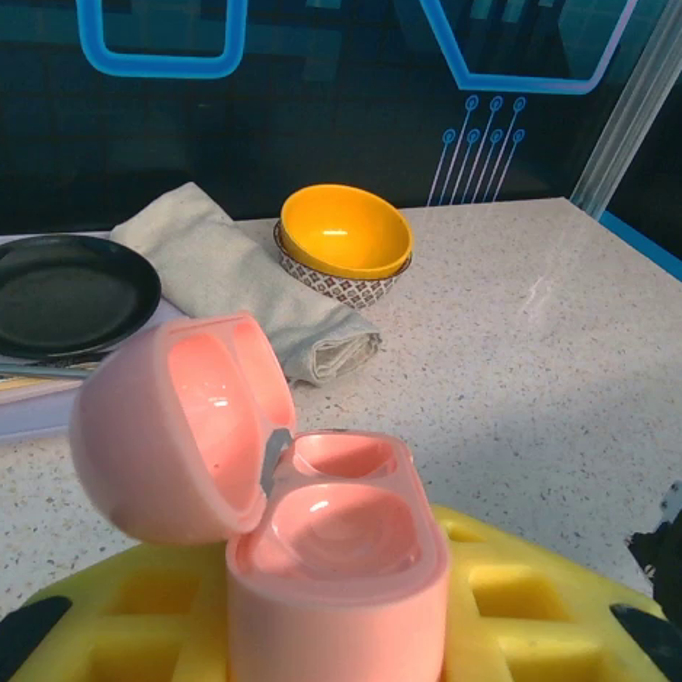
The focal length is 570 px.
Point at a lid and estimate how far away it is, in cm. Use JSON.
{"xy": [173, 423], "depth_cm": 5.2}
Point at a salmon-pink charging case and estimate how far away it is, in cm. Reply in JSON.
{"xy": [338, 557], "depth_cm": 6.0}
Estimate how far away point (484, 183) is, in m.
0.732
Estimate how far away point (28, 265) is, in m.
0.447
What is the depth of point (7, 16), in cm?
40.5
